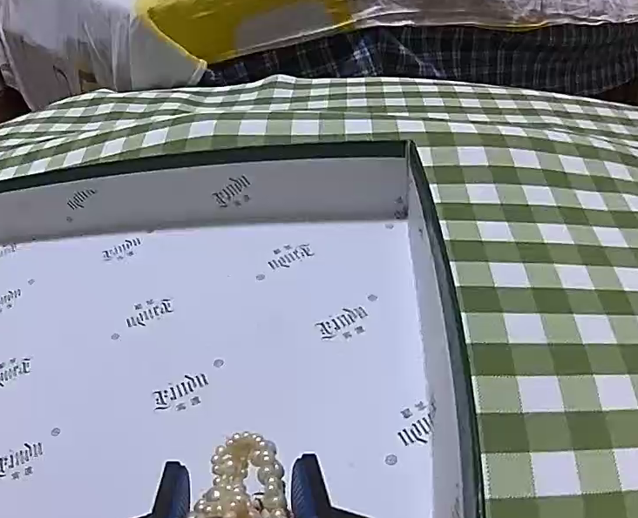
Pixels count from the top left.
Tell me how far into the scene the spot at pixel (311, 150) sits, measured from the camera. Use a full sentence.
The spot at pixel (311, 150) has a depth from the camera of 21.5 centimeters.
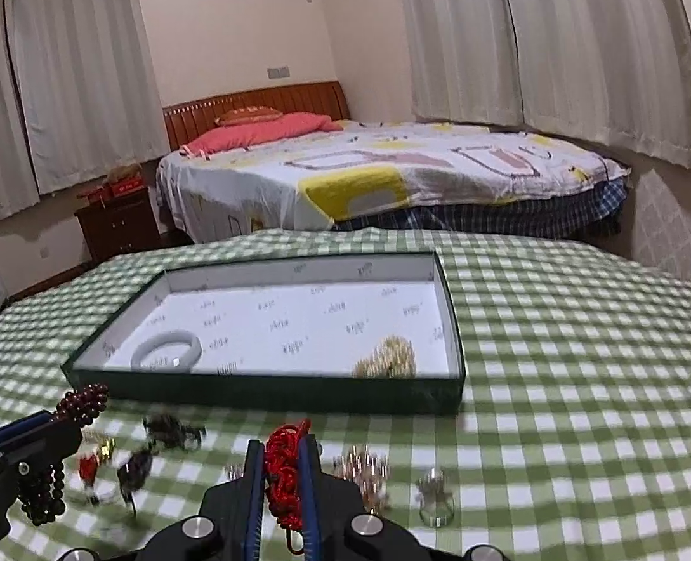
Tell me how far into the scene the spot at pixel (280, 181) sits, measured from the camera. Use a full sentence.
The spot at pixel (280, 181) has a depth from the camera of 71.6 centimeters.
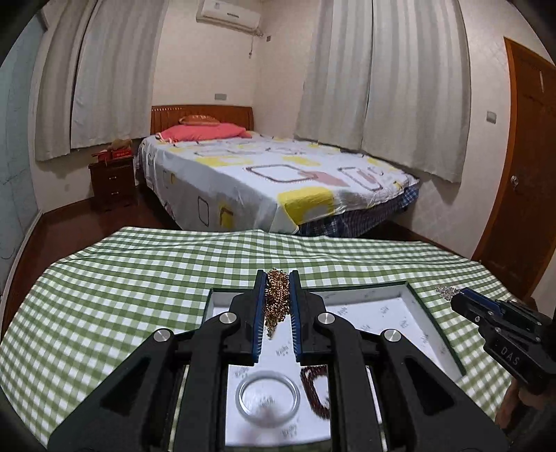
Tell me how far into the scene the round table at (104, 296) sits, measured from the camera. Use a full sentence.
The round table at (104, 296) has a depth from the camera of 25.5 centimeters.
